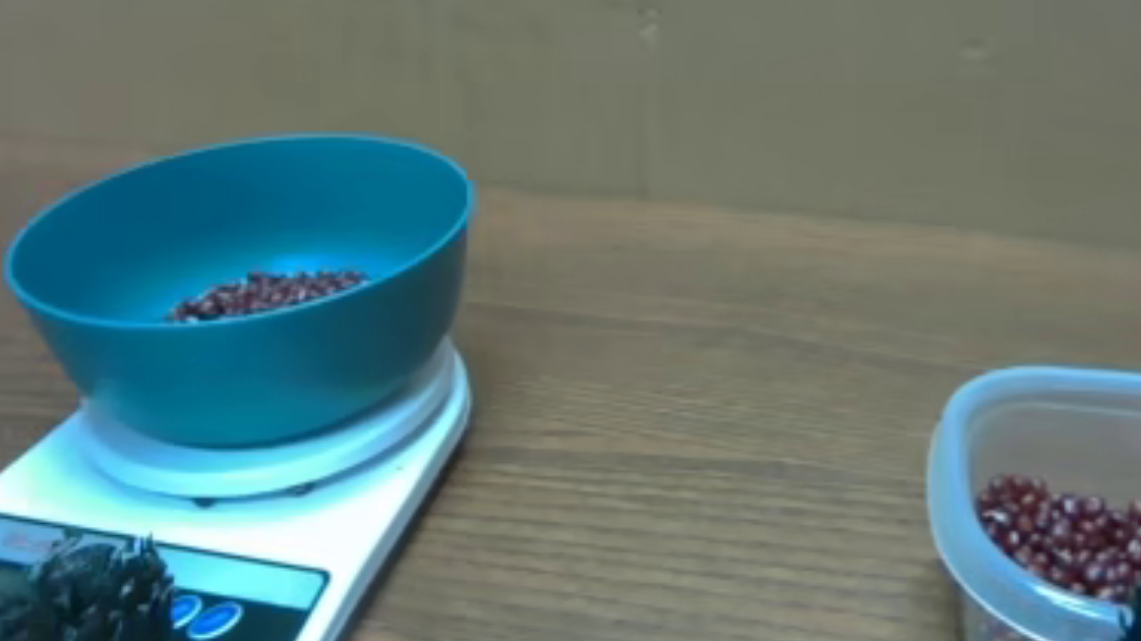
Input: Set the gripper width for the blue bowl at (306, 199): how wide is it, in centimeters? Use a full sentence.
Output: The blue bowl at (306, 199) measures 14 cm across.
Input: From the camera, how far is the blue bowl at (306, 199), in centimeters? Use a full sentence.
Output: Along the camera's viewing axis, the blue bowl at (306, 199) is 46 cm out.
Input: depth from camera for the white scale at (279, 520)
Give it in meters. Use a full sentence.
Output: The white scale at (279, 520) appears at a camera distance of 0.34 m.
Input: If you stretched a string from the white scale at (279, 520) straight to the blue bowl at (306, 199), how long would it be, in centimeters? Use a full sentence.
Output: In the real scene, the white scale at (279, 520) and the blue bowl at (306, 199) are separated by 17 cm, point to point.
